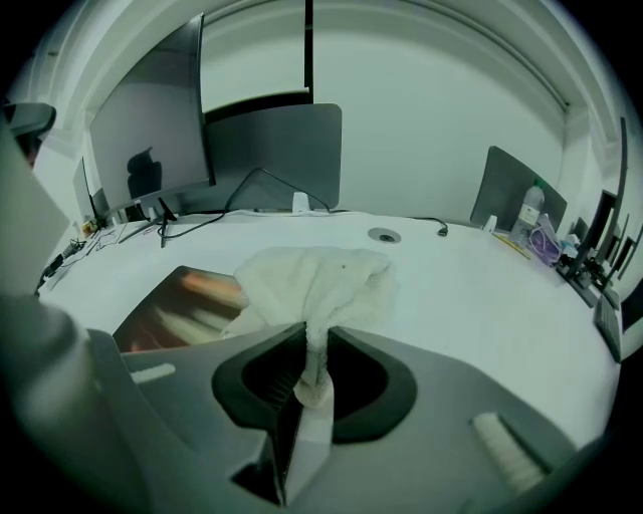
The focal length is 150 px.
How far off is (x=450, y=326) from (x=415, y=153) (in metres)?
0.531

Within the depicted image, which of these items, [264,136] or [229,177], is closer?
[264,136]

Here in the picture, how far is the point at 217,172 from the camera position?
0.310 metres

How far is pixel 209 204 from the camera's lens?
1.208 feet

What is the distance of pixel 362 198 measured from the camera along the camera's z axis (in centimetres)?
50.7

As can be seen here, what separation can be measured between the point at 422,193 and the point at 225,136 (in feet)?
2.047

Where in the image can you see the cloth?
(319, 273)

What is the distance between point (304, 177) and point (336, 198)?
0.281ft

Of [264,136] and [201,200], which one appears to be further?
[201,200]

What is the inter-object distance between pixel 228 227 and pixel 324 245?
0.234 m

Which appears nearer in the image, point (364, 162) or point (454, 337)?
point (454, 337)

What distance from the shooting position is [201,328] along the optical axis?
4.54 inches

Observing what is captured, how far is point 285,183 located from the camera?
0.324m

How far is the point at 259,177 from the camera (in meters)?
0.317

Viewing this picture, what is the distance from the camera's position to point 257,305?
0.126 meters

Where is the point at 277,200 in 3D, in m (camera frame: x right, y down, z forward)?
(-0.112, -0.133, 0.353)

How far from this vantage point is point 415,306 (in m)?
0.152

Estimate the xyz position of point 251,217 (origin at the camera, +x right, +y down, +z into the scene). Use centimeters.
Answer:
(-18.2, -9.4, 35.9)
